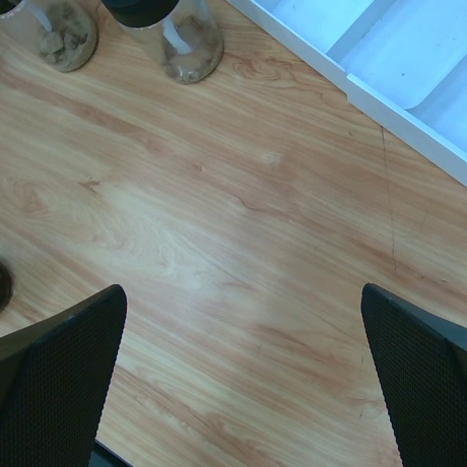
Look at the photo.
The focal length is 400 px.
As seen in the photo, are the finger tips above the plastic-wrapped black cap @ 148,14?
No.
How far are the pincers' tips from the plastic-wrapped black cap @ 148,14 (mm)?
Distance from the fingertips to the plastic-wrapped black cap @ 148,14: 225 millimeters.
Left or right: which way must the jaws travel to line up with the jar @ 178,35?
Measured against the claw, the jar @ 178,35 lies left.
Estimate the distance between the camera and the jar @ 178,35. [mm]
Along the camera's viewing axis, the jar @ 178,35 is 297 millimeters out.
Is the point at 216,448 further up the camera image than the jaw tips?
No.
